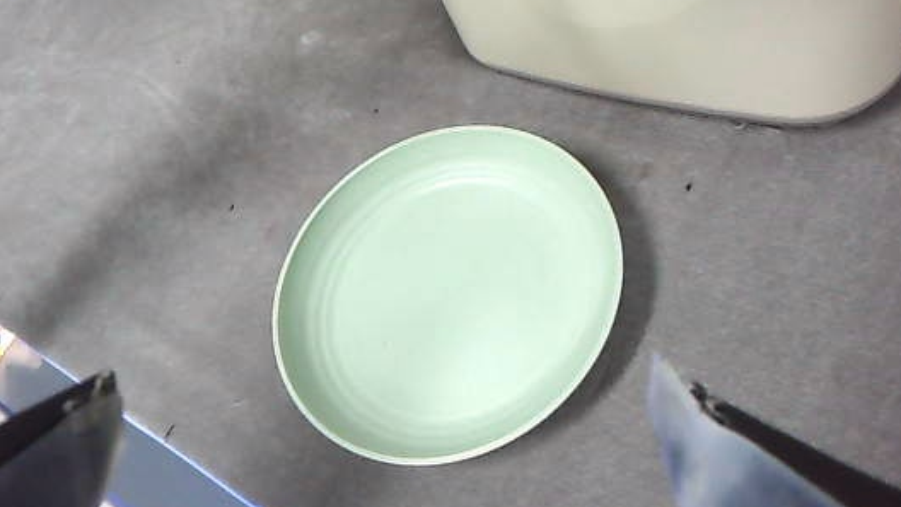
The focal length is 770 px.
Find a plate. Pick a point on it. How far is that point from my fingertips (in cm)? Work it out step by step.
Where the fingertips would meet: at (393, 391), depth: about 13.4 cm
Plate: at (449, 289), depth: about 42.9 cm
Forward = object depth - fingertip depth = 42.9 - 13.4 = 29.5 cm
Right of the fingertips: about 3.1 cm
Down from the fingertips: about 0.0 cm
Straight-line distance = sqrt(forward^2 + right^2 + down^2) = sqrt(29.5^2 + 3.1^2 + 0.0^2) = 29.7 cm
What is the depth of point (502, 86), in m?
0.491
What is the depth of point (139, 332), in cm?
52.0
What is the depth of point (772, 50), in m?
0.343
